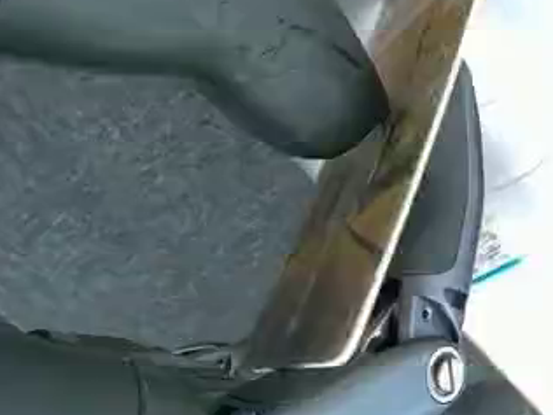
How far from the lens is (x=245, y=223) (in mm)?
1273

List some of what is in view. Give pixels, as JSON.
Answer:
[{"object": "thin card", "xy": [391, 128]}]

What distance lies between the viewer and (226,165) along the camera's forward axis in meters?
1.195

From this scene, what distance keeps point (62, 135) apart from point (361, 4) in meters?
1.049

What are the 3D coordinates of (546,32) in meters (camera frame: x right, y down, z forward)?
(0.062, -0.040, 0.168)

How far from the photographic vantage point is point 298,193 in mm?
1235

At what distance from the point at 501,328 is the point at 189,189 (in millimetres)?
980

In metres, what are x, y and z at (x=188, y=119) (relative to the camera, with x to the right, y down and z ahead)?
(-0.126, -0.130, 1.141)

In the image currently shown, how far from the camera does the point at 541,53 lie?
0.562 ft

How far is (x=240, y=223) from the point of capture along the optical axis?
4.177 feet

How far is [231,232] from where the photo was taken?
1.284 m

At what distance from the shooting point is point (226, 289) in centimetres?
137.4

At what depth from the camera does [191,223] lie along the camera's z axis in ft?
4.173
